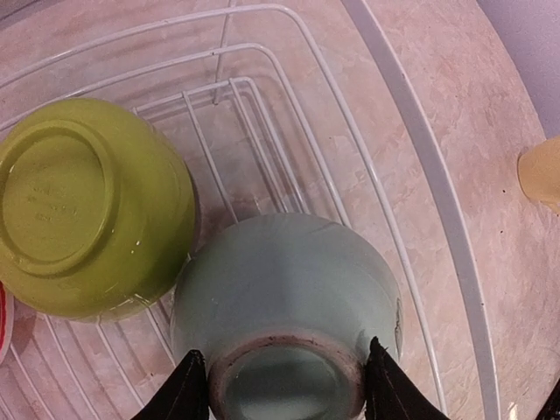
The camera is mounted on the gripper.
Question: Which one's further back, the spot at pixel (217, 256) or the spot at pixel (317, 280)? Reply in plain English.
Answer: That would be the spot at pixel (217, 256).

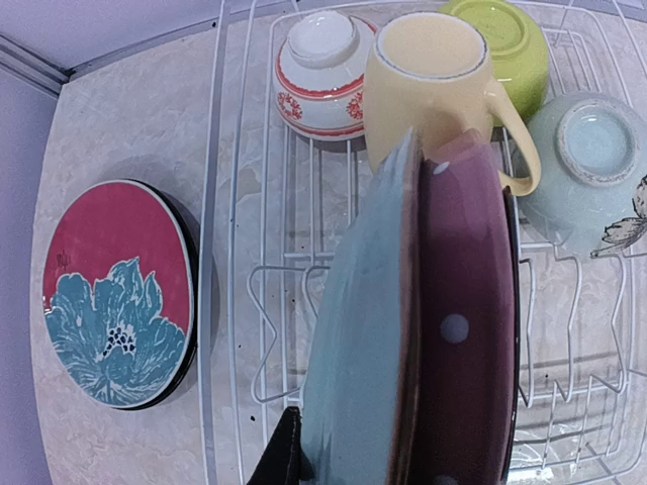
Question: Which one's further back, the spot at pixel (273, 16) or the spot at pixel (477, 59)? Reply in plain English.
Answer: That would be the spot at pixel (273, 16).

